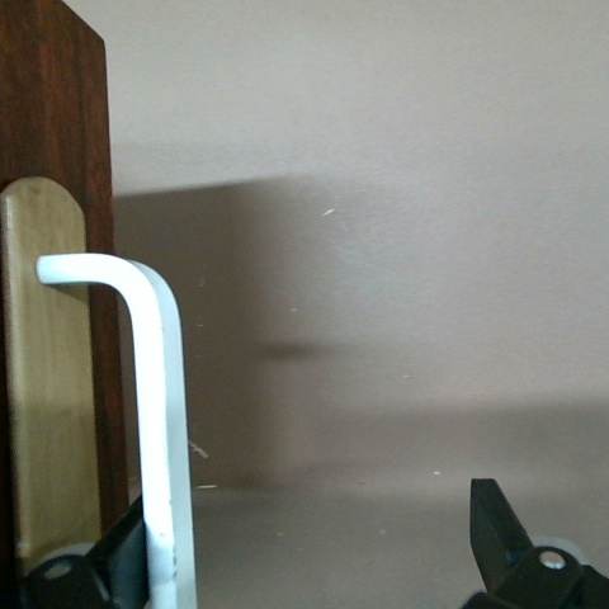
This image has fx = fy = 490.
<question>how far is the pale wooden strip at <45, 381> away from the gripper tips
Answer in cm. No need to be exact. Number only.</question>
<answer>9</answer>
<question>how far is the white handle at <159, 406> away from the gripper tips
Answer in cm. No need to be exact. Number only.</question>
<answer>7</answer>
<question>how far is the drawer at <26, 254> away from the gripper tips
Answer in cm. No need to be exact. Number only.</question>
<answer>12</answer>
